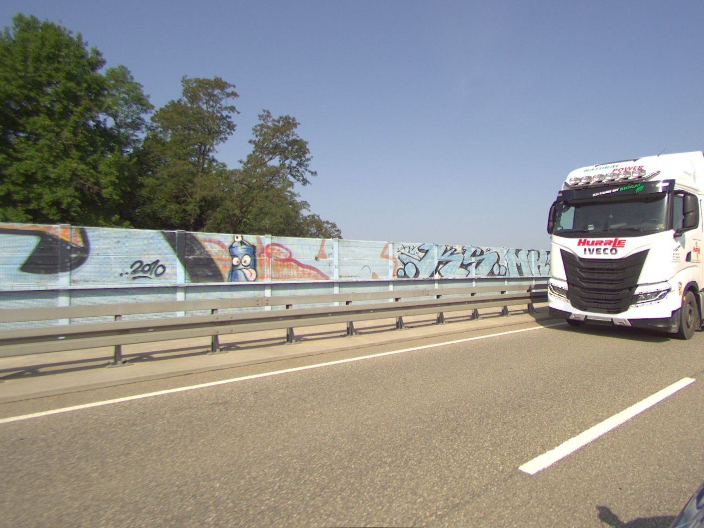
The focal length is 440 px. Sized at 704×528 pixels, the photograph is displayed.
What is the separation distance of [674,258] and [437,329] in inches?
186

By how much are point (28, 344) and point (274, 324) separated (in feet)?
10.3

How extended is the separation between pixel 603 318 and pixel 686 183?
10.1 ft

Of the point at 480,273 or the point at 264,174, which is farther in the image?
the point at 264,174

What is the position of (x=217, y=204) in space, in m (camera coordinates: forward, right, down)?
(34.44, -10.40, -4.41)

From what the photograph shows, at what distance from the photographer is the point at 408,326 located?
9.63 m

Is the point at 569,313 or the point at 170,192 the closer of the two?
the point at 569,313

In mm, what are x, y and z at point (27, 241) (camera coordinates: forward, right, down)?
(7861, -5611, -373)

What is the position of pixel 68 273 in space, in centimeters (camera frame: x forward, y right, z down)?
(819, -512, 17)

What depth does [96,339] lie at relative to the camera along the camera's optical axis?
570cm

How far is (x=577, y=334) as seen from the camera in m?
8.95

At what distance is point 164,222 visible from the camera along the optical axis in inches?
1157

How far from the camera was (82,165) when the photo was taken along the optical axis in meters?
26.2

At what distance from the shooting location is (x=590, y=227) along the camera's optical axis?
34.0 feet

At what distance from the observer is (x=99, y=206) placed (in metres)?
27.8

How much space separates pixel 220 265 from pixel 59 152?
21214mm

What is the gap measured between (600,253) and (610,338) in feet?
5.67

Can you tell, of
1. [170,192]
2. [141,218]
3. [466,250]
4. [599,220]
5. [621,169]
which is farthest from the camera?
[170,192]

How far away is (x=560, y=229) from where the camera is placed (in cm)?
995

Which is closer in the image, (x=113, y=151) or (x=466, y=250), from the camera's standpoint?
(x=466, y=250)

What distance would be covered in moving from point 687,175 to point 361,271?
7759 millimetres

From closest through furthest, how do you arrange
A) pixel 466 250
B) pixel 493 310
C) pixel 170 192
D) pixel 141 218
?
pixel 493 310 → pixel 466 250 → pixel 141 218 → pixel 170 192

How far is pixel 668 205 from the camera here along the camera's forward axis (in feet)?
29.1
